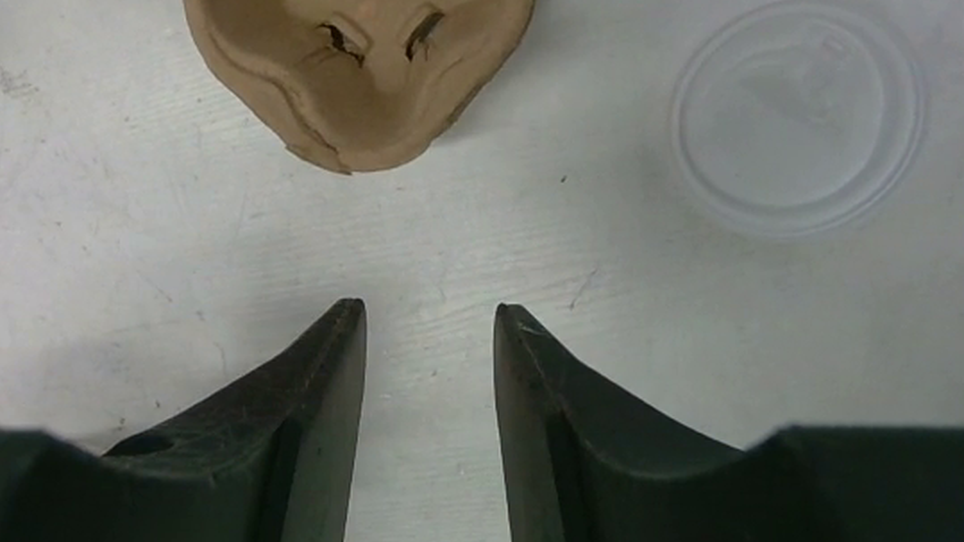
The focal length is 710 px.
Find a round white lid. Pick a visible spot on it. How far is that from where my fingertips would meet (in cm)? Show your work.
Where the fingertips would meet: at (425, 319), depth ≈ 14.9 cm
Round white lid: at (798, 106), depth ≈ 27.2 cm
Ahead = object depth - fingertip depth = 27.2 - 14.9 = 12.3 cm
Right of the fingertips ≈ 14.3 cm
Down from the fingertips ≈ -6.7 cm
Distance = sqrt(ahead^2 + right^2 + down^2) = sqrt(12.3^2 + 14.3^2 + (-6.7)^2) = 20.0 cm
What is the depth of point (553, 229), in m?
0.30
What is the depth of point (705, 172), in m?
0.28
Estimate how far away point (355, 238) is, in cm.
31.7
